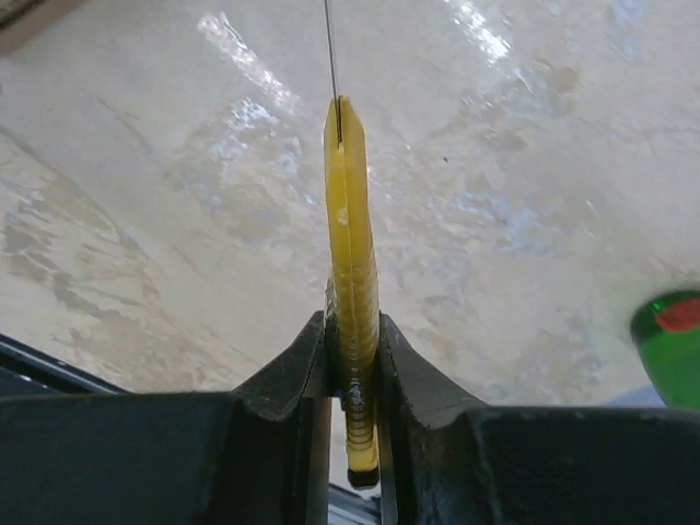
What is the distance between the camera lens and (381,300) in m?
0.308

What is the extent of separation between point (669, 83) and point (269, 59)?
19.7cm

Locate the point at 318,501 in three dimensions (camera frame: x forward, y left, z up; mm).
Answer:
(82, 8, -45)

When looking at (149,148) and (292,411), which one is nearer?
(292,411)

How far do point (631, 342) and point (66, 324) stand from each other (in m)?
0.441

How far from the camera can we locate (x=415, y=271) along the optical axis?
0.290 metres

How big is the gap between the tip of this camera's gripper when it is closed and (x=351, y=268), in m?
0.045

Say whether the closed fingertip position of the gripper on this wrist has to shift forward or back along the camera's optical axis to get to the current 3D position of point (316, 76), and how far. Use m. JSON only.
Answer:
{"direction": "forward", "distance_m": 0.062}

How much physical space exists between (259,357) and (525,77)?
0.272 m

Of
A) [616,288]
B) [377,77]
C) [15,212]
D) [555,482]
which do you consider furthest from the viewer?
[616,288]

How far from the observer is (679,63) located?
0.671ft

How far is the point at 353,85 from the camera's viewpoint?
0.702 feet

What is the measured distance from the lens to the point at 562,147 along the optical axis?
23.3cm

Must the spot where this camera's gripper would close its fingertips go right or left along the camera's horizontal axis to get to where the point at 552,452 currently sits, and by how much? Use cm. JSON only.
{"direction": "right", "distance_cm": 1.6}

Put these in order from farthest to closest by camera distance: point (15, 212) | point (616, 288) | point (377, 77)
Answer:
point (616, 288) → point (15, 212) → point (377, 77)

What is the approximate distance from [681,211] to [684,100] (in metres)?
0.072

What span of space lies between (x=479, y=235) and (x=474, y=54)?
10.8 cm

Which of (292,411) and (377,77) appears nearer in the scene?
(292,411)

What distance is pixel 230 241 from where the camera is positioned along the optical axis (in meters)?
0.277

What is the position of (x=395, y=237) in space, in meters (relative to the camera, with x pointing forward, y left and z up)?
(0.273, -0.023, 0.020)

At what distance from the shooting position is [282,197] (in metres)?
0.256

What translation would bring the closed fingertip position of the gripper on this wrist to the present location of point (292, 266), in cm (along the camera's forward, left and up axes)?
(14.0, 4.3, 2.0)

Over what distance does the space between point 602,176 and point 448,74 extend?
0.356ft

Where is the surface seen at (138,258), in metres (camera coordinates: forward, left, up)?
(0.287, 0.148, 0.007)

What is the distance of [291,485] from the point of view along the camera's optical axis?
0.058 meters

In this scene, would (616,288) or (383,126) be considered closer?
(383,126)

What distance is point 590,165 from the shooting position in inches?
9.41
